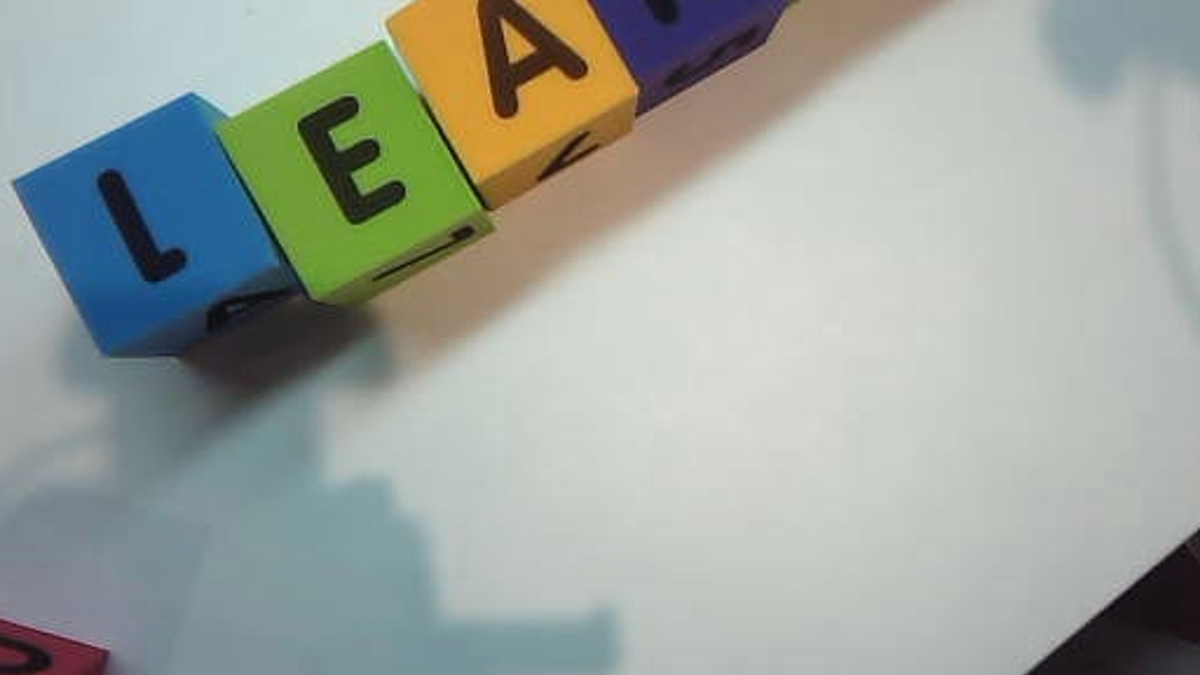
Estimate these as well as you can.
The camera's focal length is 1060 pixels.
> Cutting the photo along a vertical line between the blue block located at (x=160, y=247) and the yellow block located at (x=526, y=83), which half, right or left, would the blue block located at (x=160, y=247) end up in?
[A] right
[B] left
B
> Which way, right or left, would the yellow block located at (x=526, y=83) travel in the picture if someone kicked it straight at the blue block located at (x=160, y=247)?
[A] right
[B] left
B
